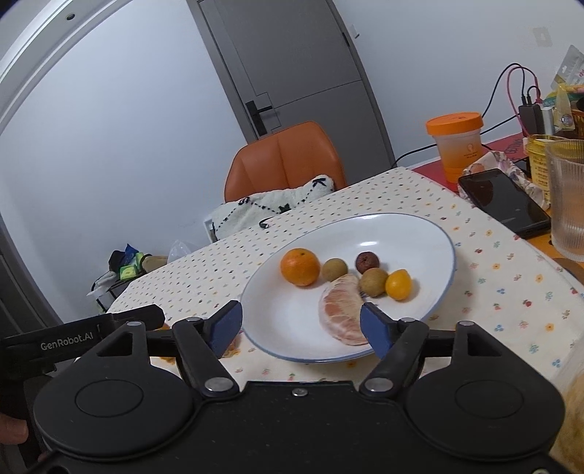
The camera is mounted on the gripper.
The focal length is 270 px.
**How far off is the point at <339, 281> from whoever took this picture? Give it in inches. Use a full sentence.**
The camera's distance to the point at <339, 281> comes out to 10.2in.

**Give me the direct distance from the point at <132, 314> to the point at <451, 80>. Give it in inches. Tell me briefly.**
Straight-line distance, the point at <132, 314> to the point at <451, 80>: 45.9in.

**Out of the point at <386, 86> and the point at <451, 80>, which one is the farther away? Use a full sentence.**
Of the two, the point at <386, 86> and the point at <451, 80>, the farther is the point at <386, 86>.

